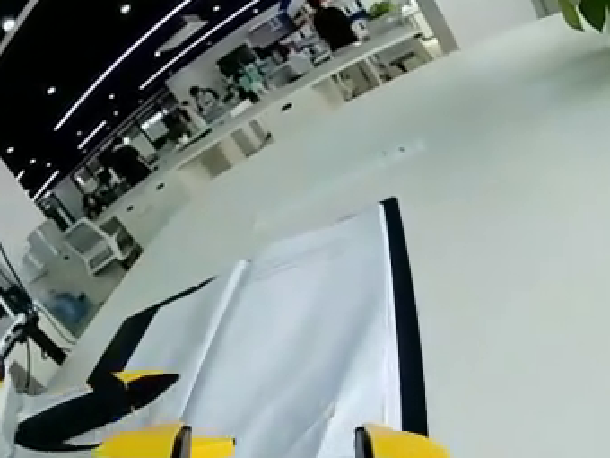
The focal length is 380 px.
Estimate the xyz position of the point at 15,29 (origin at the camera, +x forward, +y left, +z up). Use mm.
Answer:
(2106, 2279, 1739)

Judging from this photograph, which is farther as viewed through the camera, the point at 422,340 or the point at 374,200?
the point at 374,200

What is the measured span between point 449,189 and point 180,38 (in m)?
6.462

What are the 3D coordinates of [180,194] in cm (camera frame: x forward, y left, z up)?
(267.2, 90.8, 26.2)

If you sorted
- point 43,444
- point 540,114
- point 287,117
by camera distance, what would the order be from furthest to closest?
point 287,117 → point 540,114 → point 43,444

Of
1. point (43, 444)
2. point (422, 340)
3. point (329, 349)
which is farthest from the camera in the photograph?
point (329, 349)

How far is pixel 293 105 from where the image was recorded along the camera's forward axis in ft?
7.923

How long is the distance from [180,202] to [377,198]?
2.450 m

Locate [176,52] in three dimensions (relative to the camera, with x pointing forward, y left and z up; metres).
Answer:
(5.597, 2.046, 2.994)

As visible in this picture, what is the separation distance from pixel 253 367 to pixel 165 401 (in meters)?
0.105

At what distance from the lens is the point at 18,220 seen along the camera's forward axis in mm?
3637

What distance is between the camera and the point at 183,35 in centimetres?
555.7

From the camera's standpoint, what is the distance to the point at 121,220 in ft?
9.580

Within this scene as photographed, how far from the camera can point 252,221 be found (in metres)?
0.644

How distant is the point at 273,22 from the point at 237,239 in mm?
5042

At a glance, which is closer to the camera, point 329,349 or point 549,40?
point 329,349

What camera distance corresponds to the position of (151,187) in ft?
9.166

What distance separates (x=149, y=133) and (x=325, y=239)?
5.619 meters

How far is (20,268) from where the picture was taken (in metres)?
3.404

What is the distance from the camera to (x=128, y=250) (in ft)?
10.332

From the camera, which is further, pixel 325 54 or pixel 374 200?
pixel 325 54

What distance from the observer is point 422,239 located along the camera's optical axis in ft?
1.091

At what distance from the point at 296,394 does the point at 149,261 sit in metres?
0.698
